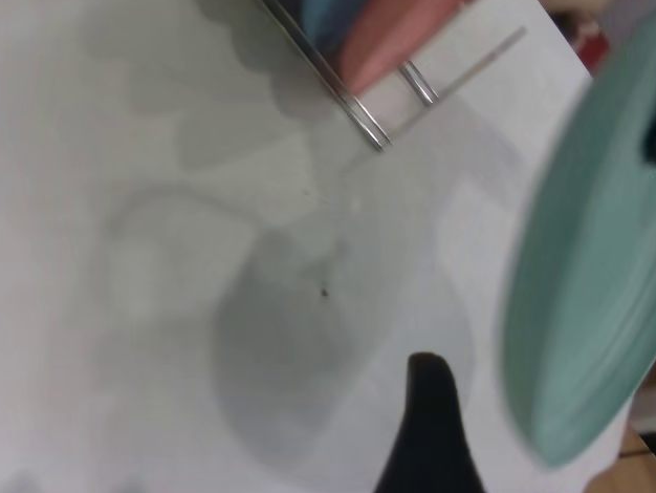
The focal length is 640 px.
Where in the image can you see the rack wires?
[351, 99]

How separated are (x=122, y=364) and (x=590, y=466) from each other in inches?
14.51

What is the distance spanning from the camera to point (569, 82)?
2.297 ft

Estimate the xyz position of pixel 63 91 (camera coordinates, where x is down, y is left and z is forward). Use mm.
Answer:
(-77, 131, 325)

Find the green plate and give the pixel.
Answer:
[592,278]

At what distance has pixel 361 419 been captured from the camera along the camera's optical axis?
36.7 centimetres

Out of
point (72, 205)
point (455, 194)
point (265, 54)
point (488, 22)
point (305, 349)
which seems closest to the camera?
point (72, 205)

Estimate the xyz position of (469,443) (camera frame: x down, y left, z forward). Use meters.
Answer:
(0.128, -0.092, 0.416)

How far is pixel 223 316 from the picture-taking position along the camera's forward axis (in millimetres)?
336

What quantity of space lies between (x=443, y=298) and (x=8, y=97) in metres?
0.291

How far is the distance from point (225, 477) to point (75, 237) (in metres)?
0.133

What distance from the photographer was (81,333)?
289mm

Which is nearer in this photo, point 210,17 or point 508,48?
point 210,17

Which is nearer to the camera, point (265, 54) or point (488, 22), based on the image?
point (265, 54)

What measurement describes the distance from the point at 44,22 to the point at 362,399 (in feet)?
0.864

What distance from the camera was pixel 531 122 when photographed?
2.024ft

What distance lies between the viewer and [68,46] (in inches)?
13.21

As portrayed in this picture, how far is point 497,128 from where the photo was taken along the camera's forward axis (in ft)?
1.879

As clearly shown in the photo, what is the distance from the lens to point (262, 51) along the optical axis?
1.388ft
